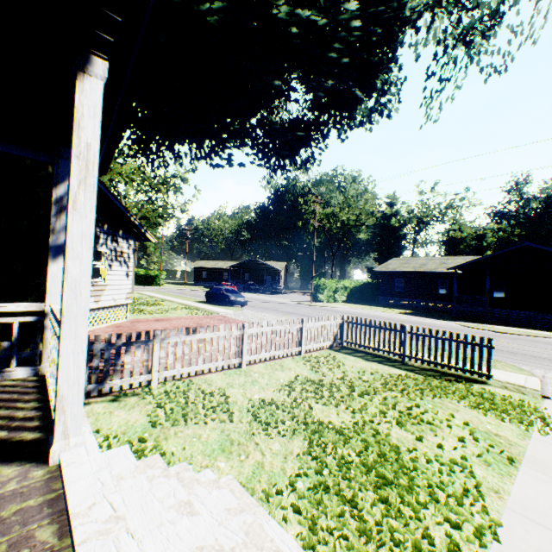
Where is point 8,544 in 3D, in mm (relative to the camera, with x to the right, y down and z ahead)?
(-1575, 1580, 1623)

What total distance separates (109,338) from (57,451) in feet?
12.6

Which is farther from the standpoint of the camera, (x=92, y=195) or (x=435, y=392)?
(x=435, y=392)

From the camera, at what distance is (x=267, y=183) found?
70.0 m

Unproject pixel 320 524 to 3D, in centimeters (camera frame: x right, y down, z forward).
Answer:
(47, 266, 295)

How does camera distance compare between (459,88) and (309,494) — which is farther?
(459,88)

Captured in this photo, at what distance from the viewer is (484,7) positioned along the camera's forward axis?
6.78m

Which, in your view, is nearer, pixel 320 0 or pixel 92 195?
pixel 92 195

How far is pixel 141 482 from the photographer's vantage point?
2170mm

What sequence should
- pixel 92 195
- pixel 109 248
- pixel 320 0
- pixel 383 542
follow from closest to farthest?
pixel 92 195
pixel 383 542
pixel 320 0
pixel 109 248

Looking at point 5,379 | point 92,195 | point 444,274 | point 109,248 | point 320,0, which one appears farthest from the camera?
point 444,274

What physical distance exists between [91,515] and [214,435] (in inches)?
119

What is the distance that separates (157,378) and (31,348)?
7.92ft

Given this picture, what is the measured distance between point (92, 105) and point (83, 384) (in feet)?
8.05

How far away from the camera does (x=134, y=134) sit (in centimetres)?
898

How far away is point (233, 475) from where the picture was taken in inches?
144

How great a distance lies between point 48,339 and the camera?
4.21m

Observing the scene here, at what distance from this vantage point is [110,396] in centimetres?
576

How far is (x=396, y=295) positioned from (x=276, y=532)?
36318 mm

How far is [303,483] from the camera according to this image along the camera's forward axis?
11.7ft

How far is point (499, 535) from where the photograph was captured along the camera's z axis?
2.98 metres

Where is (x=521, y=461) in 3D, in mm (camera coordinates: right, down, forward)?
(3820, 2894, 4297)

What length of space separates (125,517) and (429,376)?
856cm
